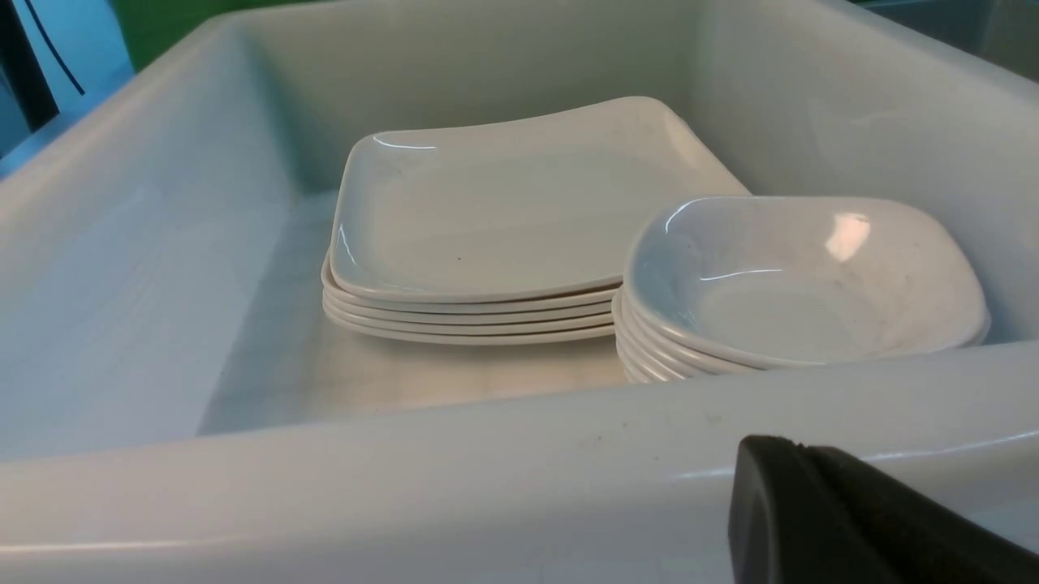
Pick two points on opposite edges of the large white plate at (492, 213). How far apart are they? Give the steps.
Physical span ≈ 23.3 cm
Edges: (332, 233), (732, 175)
Span in the image = √((732 − 332)² + (233 − 175)²) = 404 px
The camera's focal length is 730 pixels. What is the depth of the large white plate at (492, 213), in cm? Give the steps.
Depth = focal length × physical span ÷ span in the image = 730 × 23.3 ÷ 404 = 42.1 cm
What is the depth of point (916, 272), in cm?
27.6
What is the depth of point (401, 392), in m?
0.368
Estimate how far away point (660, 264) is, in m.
0.296
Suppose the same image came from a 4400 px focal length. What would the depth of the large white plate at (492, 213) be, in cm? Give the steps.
Depth = focal length × physical span ÷ span in the image = 4400 × 23.3 ÷ 404 = 253.8 cm
